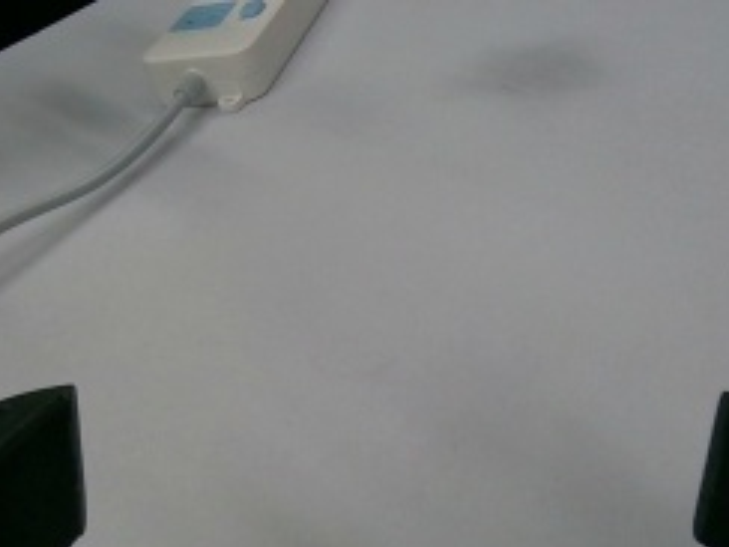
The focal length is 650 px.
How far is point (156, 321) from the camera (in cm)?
25.1
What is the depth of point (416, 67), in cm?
33.1
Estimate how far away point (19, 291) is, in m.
0.29
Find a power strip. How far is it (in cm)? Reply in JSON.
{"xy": [231, 40], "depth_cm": 34.1}
